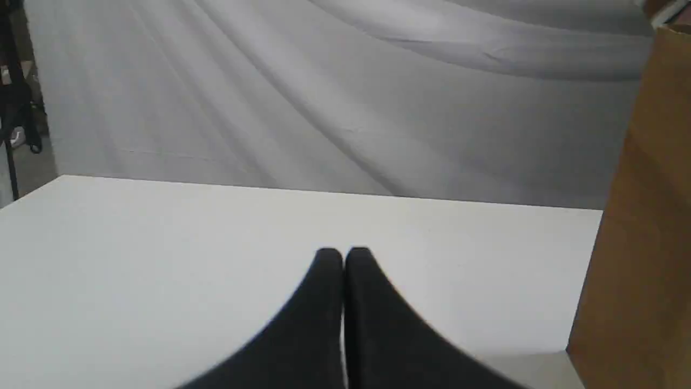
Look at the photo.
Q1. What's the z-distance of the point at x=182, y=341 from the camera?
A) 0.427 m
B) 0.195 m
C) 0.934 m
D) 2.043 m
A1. A

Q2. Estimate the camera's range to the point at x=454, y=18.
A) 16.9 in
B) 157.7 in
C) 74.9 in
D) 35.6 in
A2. D

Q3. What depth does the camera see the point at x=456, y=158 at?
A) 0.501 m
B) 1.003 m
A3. B

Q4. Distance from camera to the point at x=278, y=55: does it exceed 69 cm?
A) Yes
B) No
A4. A

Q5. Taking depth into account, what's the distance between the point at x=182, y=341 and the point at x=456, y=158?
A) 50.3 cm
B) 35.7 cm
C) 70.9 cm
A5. C

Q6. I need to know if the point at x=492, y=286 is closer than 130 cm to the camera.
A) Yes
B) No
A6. A

